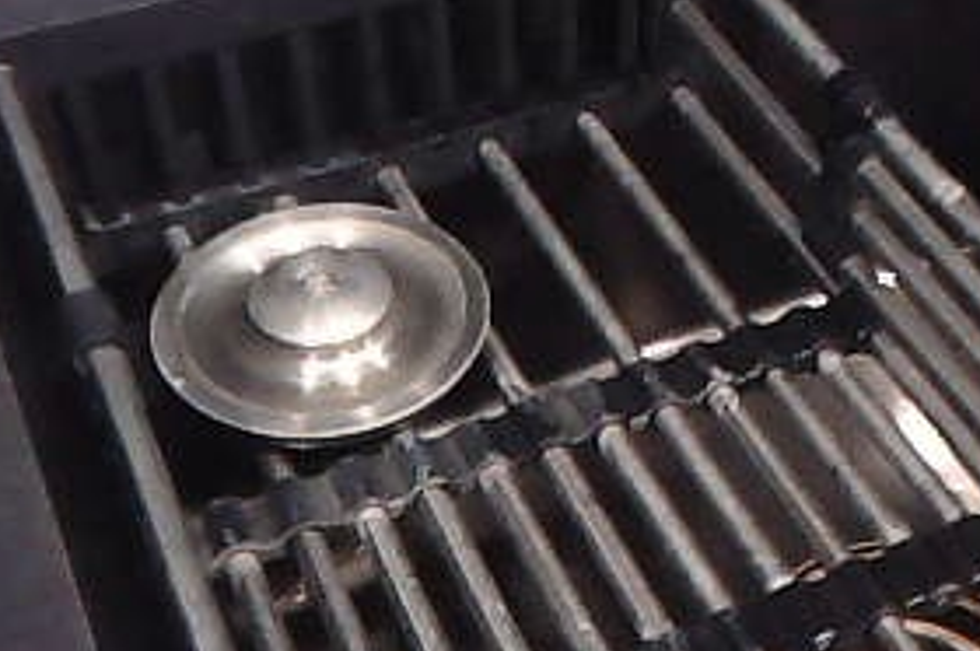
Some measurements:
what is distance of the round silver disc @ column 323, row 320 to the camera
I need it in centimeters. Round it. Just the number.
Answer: 40
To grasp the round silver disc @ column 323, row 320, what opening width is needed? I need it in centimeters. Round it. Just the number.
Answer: 9
